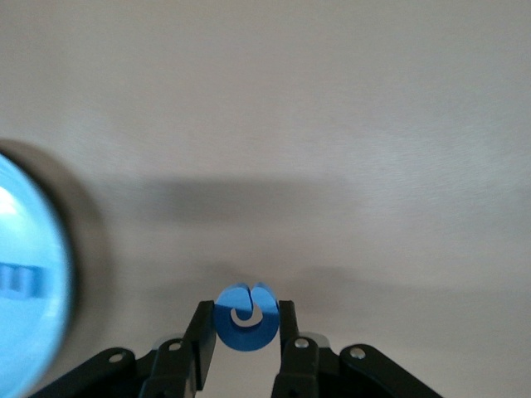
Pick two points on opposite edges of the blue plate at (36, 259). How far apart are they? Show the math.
True span ≈ 14.2 cm
Opposite edges: (36, 185), (36, 382)
Apparent span = 382 - 185 = 197 px
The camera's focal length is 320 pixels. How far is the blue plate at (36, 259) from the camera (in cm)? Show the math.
Distance = focal length * true span / apparent span = 320 * 14.2 / 197 = 23.1 cm
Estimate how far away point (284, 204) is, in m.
0.21
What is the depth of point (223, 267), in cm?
21.2
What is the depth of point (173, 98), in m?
0.21
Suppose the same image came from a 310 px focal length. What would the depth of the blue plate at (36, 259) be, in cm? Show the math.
Distance = focal length * true span / apparent span = 310 * 14.2 / 197 = 22.3 cm
